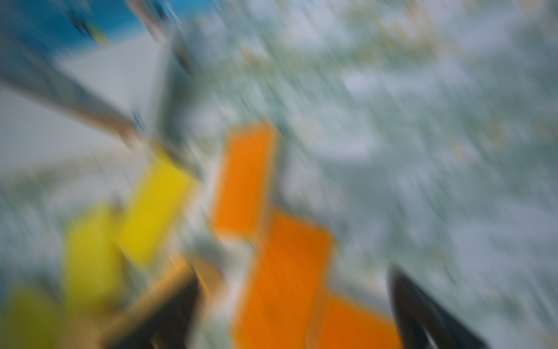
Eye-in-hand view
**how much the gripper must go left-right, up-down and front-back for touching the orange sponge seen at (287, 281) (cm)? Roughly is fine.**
About 0 cm to the left, 8 cm down and 5 cm forward.

